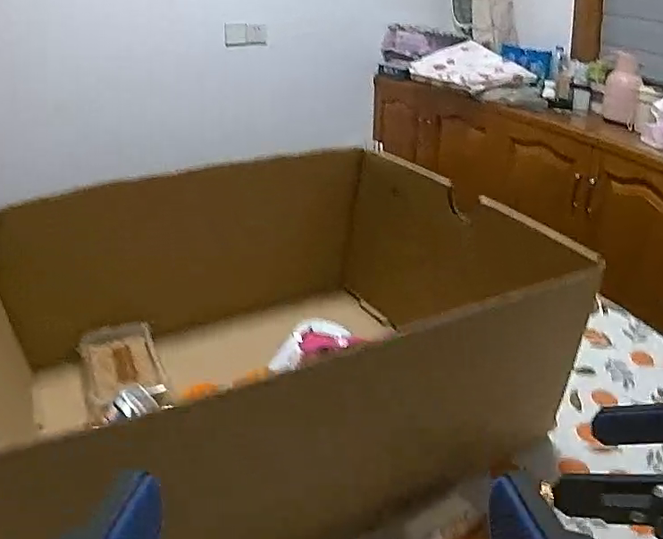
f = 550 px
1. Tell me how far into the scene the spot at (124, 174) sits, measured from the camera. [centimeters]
201.6 centimeters or so.
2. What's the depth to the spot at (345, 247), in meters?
Roughly 0.462 meters.
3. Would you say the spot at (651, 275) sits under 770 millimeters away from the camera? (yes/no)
No.
